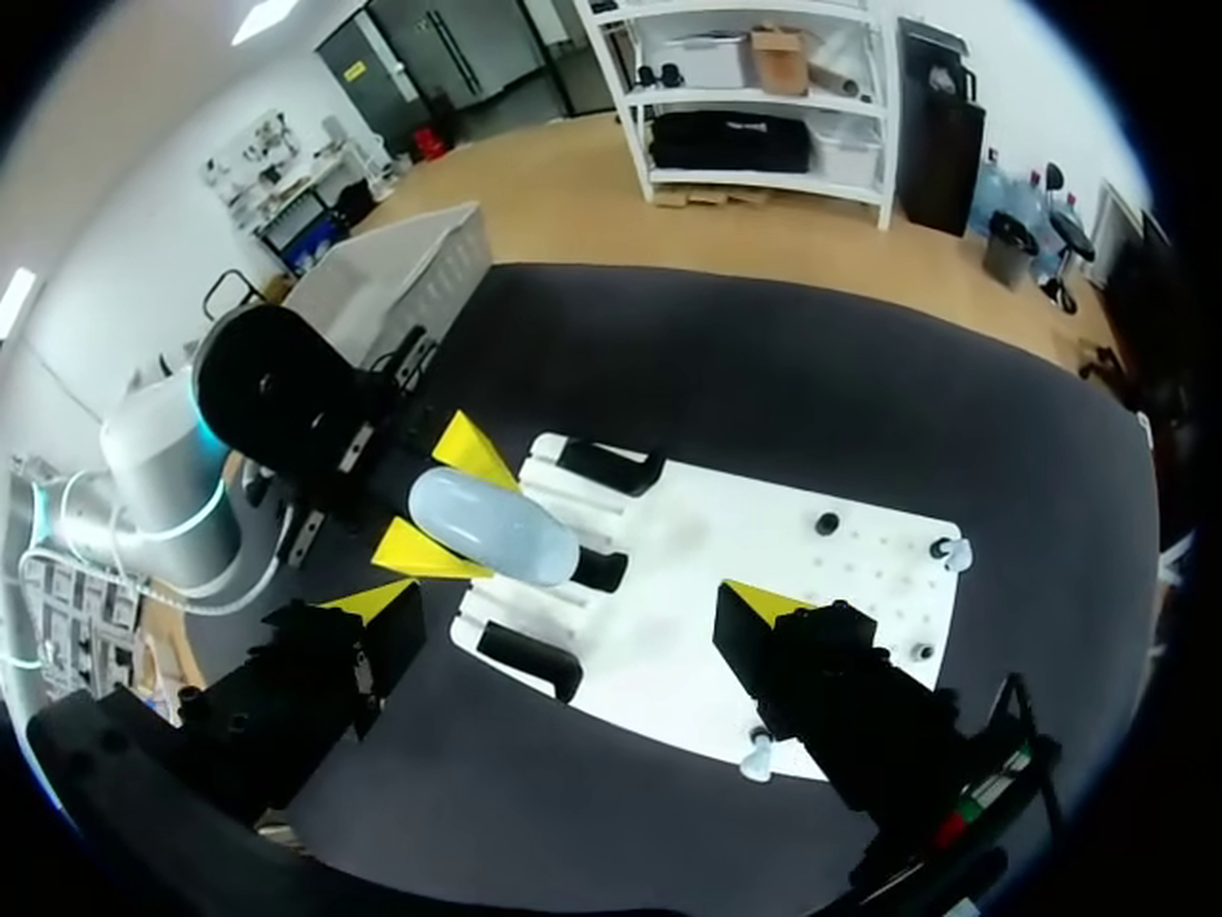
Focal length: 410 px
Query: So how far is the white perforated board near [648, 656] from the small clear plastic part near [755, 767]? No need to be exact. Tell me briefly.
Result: Estimated: 3 inches.
